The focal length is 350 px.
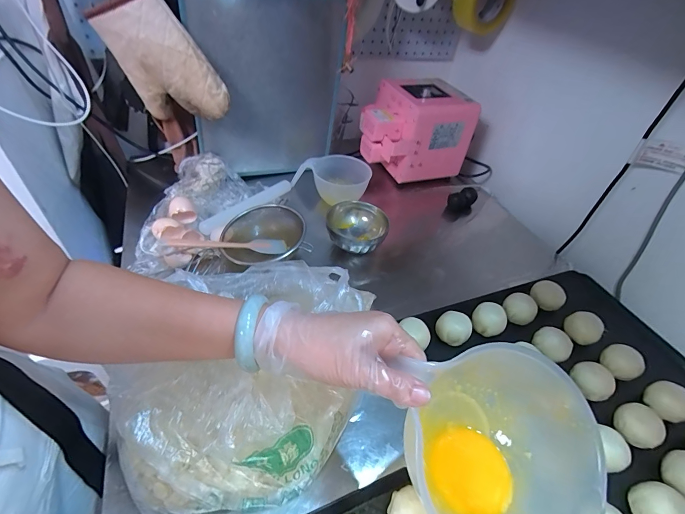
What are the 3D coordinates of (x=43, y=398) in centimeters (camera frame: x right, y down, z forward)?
(-29.8, 14.0, 34.7)

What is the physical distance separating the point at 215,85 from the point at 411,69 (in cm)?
55.2

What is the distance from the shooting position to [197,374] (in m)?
0.321

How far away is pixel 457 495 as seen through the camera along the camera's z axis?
301mm

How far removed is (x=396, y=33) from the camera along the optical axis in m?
0.862

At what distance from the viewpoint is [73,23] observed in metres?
0.670

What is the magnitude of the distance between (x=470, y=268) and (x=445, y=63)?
0.605 meters

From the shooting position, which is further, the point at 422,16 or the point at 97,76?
the point at 422,16

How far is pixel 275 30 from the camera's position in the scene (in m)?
0.646

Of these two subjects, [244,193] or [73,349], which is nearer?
[73,349]

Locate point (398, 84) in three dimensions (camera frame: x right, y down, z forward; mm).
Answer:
(127, -391, 792)

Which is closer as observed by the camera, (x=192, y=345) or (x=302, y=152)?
(x=192, y=345)

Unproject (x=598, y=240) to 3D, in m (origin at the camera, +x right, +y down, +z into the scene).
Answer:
(0.514, -0.034, 0.700)

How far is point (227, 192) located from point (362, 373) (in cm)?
57.7

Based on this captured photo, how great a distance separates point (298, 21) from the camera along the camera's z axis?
0.652 metres

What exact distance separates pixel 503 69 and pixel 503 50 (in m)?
0.068

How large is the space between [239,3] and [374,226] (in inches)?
17.73

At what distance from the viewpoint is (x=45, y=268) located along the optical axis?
0.256m

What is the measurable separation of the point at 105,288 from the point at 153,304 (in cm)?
4.1

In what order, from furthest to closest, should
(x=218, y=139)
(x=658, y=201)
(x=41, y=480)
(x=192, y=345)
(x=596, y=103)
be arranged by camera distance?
(x=596, y=103), (x=218, y=139), (x=658, y=201), (x=41, y=480), (x=192, y=345)

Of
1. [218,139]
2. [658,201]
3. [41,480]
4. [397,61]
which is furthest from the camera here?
[397,61]

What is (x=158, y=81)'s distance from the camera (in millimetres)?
597

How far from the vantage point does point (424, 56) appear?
2.961ft
